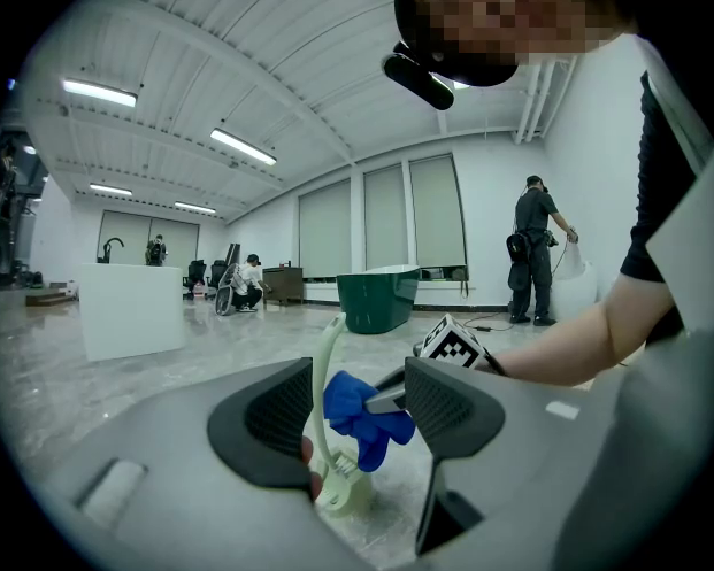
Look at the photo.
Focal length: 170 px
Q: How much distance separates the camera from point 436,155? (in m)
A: It's roughly 2.28 m from the lens.
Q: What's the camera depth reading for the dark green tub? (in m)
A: 1.35 m from the camera.
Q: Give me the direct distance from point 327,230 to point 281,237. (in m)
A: Best guess: 1.31 m.
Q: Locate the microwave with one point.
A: There isn't a microwave in this view.
